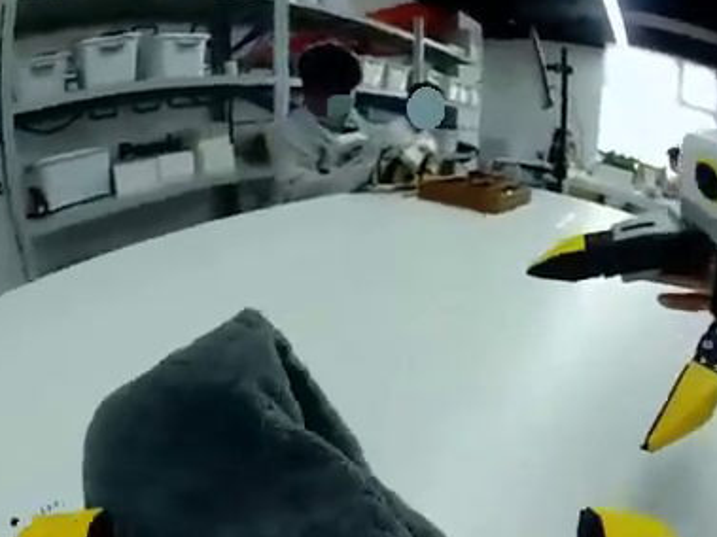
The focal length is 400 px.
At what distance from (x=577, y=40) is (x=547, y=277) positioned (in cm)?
571.3

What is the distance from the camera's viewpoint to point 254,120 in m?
2.718

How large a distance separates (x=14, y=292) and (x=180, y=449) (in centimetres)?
69.7

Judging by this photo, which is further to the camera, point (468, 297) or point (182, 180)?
point (182, 180)

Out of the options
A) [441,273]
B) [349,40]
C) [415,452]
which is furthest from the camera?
[349,40]

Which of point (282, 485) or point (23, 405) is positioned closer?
point (282, 485)

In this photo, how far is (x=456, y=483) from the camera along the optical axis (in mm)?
230

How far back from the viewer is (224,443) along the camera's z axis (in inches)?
5.12

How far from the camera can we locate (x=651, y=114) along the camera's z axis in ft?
12.514

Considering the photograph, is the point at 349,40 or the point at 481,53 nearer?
the point at 349,40

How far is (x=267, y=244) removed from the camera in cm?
70.7

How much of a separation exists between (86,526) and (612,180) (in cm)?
363.1

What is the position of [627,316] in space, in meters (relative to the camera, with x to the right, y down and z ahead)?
(0.387, 0.051, 0.480)

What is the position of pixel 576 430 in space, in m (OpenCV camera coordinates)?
(0.182, 0.124, 0.274)

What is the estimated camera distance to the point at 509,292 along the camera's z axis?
1.744 feet

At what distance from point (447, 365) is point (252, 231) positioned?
556mm

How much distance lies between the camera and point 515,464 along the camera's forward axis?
0.243m

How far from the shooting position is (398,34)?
9.446ft

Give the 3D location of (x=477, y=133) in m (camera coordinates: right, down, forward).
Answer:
(1.419, -1.666, 4.502)

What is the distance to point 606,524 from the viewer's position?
76mm

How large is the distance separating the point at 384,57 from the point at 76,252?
2.986 metres

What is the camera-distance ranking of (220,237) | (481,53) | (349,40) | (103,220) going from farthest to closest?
1. (481,53)
2. (349,40)
3. (103,220)
4. (220,237)

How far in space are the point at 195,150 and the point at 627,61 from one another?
202.50 inches
